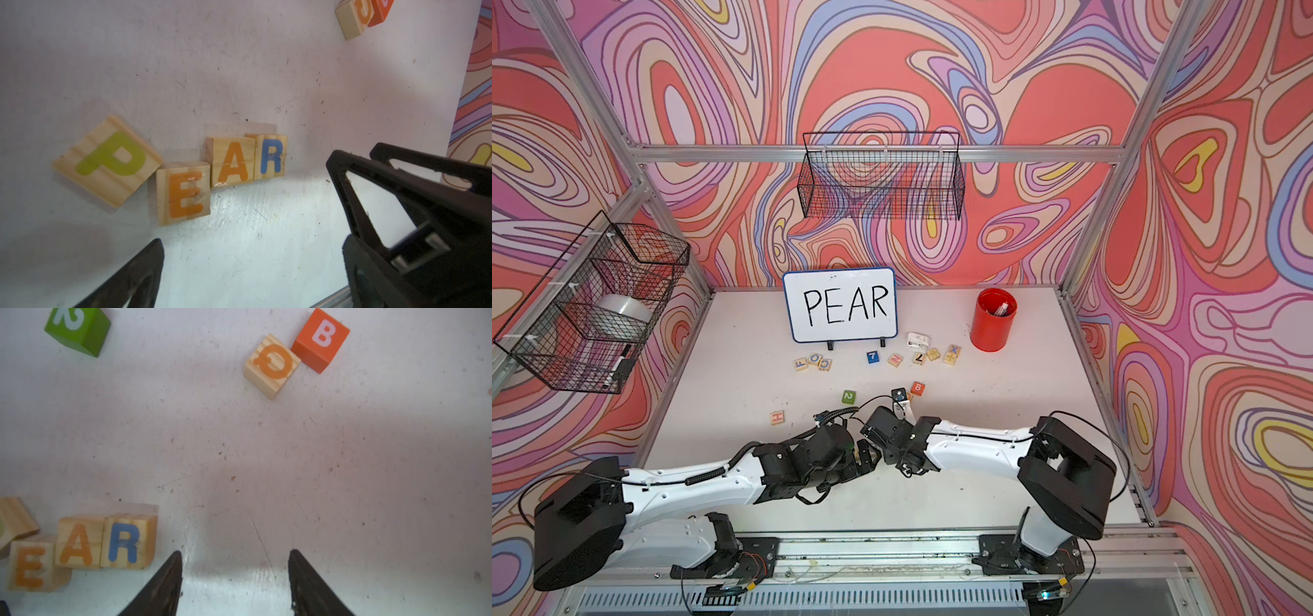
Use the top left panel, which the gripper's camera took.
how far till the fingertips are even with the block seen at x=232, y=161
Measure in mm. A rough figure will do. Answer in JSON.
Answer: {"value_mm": 33}
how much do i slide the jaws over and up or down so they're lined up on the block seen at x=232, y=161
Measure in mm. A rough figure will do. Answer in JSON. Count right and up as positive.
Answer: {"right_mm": -9, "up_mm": 33}
